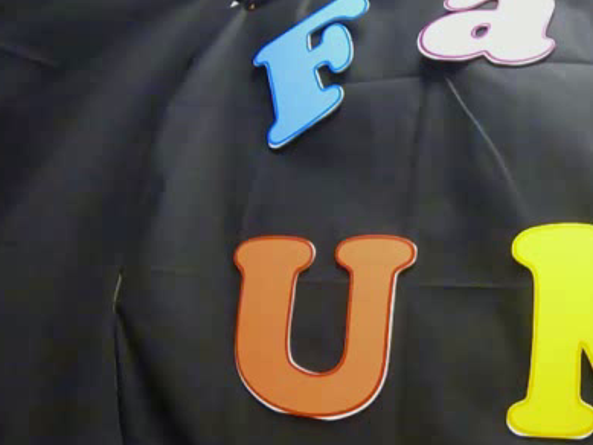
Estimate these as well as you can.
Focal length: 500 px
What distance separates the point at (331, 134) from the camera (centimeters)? Maybe 77.1 cm.
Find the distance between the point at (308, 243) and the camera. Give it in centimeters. I'd say 71.4 cm.
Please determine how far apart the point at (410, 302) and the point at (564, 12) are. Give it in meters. Looks like 0.545 m.
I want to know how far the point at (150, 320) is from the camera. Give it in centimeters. Roughly 84.3 cm.
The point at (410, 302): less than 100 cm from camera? Yes
